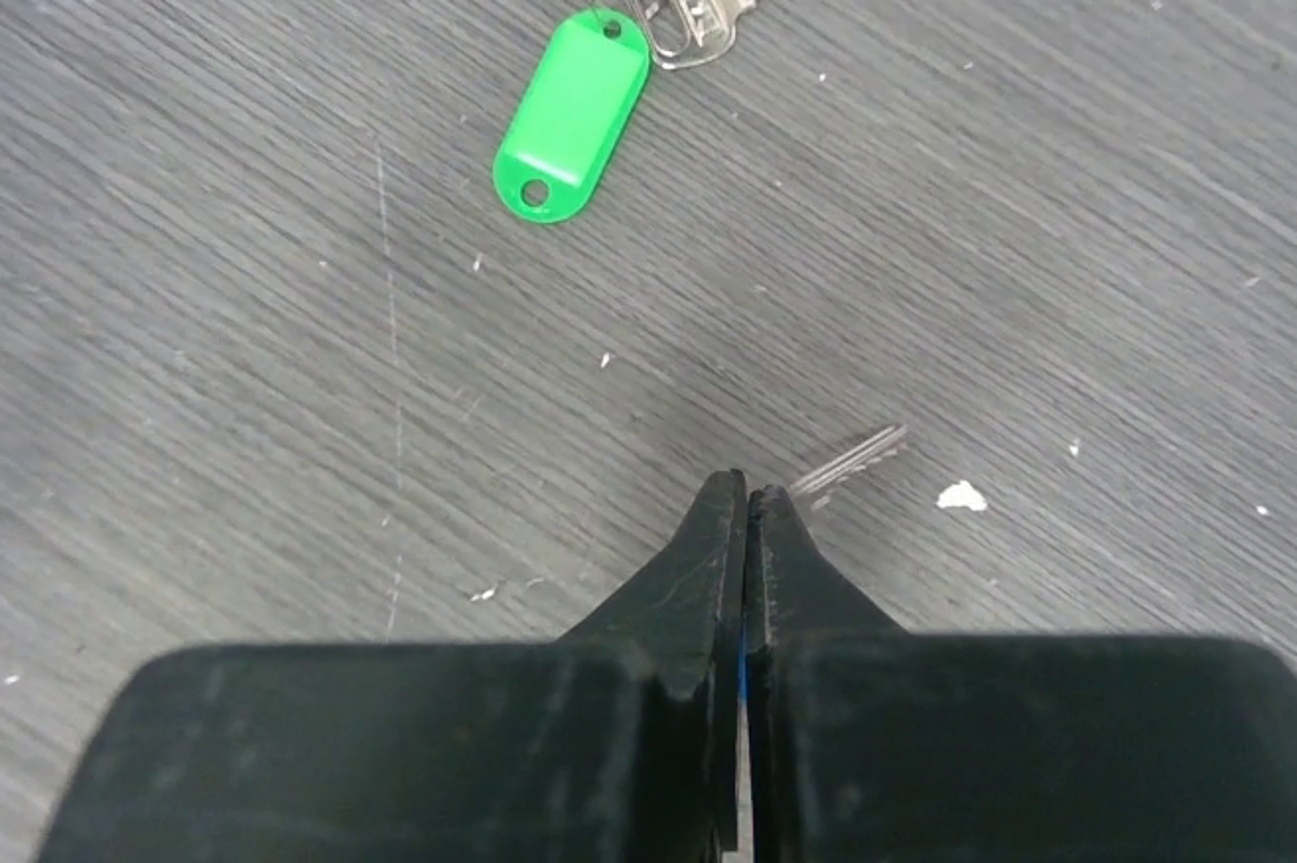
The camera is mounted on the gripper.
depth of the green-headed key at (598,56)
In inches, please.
7.2 inches
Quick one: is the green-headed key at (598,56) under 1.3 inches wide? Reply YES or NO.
YES
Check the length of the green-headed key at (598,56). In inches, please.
1.9 inches
